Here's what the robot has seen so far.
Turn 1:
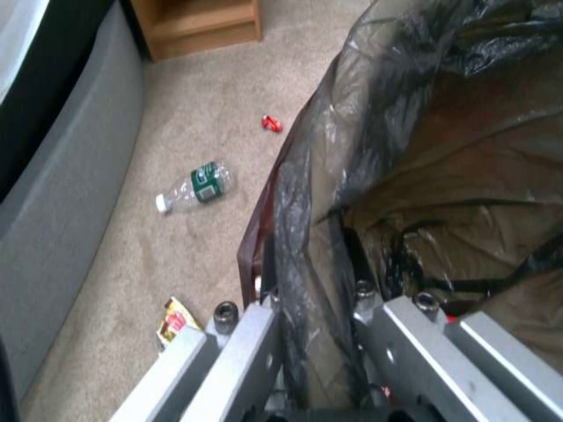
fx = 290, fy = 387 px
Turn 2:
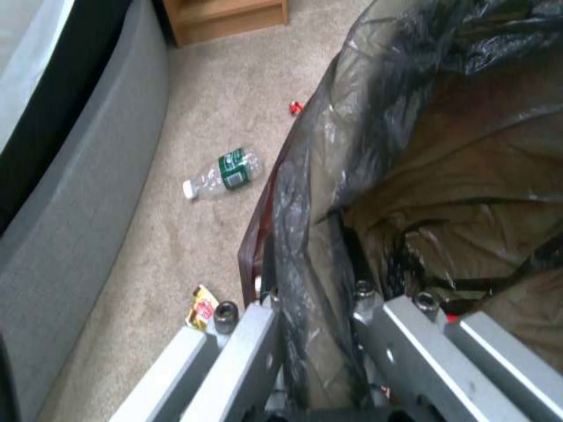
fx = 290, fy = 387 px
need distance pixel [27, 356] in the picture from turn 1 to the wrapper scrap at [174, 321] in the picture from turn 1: Close to 25.4 cm.
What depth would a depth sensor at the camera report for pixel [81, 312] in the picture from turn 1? Somewhere near 63.0 cm.
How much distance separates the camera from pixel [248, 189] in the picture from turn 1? Around 71.7 cm.
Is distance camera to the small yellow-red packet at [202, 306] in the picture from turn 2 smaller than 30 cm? no
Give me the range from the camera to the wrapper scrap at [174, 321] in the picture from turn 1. Somewhere near 55.9 cm.
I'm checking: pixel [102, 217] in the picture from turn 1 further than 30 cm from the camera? yes
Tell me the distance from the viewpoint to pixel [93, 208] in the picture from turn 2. Pixel [93, 208] in the picture from turn 2 sits about 57.6 cm away.
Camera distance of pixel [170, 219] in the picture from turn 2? About 71.0 cm from the camera.
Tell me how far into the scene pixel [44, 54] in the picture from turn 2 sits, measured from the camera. 46.0 cm or so.
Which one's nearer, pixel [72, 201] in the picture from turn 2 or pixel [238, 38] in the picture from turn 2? The nearer one is pixel [72, 201] in the picture from turn 2.
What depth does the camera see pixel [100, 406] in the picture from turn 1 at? Roughly 53.5 cm from the viewpoint.
